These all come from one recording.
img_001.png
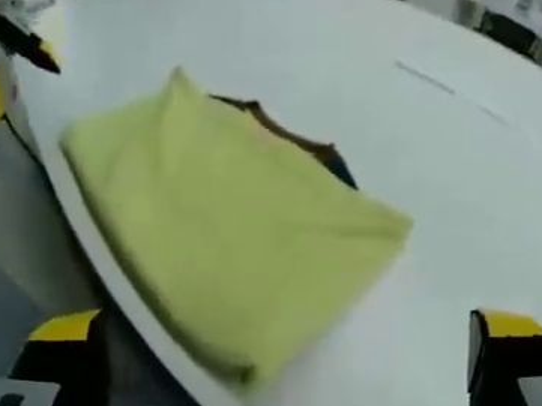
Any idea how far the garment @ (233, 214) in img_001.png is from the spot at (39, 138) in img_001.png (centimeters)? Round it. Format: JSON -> {"value_cm": 30}
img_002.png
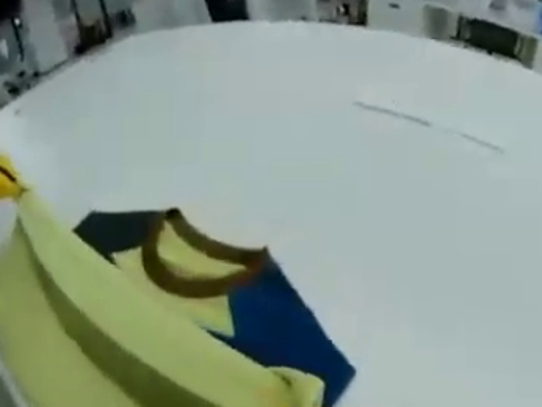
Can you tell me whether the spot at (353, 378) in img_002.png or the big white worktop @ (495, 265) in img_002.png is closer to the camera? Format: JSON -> {"value": "spot at (353, 378) in img_002.png"}
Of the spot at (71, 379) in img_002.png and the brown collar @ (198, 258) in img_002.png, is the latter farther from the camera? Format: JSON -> {"value": true}
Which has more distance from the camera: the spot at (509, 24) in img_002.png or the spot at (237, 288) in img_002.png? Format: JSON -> {"value": "spot at (509, 24) in img_002.png"}
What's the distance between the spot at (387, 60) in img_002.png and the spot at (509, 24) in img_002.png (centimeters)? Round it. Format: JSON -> {"value_cm": 172}
